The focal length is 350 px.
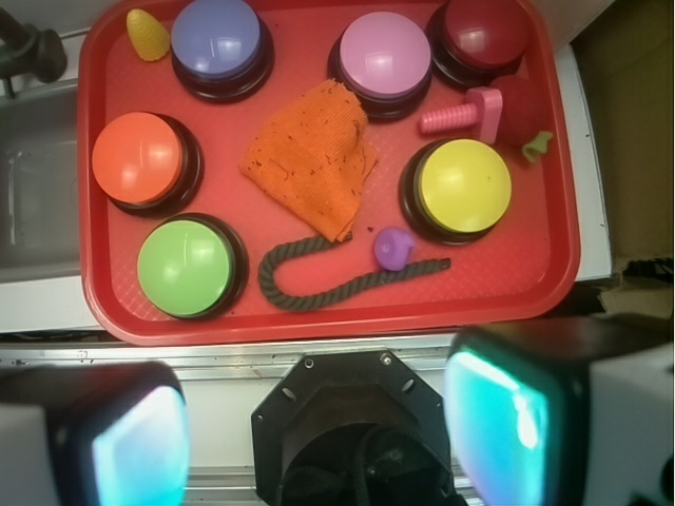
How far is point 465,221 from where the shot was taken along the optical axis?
0.845ft

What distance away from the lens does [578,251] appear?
281 mm

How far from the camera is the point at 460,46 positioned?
27.0cm

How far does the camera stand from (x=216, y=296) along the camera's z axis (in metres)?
0.259

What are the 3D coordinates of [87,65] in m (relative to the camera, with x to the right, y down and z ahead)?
(-0.209, -0.172, 0.290)

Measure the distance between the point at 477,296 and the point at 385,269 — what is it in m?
0.083

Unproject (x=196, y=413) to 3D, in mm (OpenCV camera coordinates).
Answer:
(-106, 133, 291)

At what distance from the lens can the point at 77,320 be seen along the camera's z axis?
29.9cm

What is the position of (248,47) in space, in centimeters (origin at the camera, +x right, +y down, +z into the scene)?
(-5.7, -16.7, 26.9)

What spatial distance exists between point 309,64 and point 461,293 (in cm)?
23.8

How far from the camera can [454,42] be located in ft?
0.887

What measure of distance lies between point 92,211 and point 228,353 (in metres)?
0.167

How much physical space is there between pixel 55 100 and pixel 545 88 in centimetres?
45.1

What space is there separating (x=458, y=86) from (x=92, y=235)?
337 millimetres

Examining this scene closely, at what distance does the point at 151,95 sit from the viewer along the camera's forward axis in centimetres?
29.9

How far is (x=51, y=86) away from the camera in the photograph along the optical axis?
1.017 ft

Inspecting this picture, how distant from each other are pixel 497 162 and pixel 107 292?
0.335 m

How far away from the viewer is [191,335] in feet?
0.918
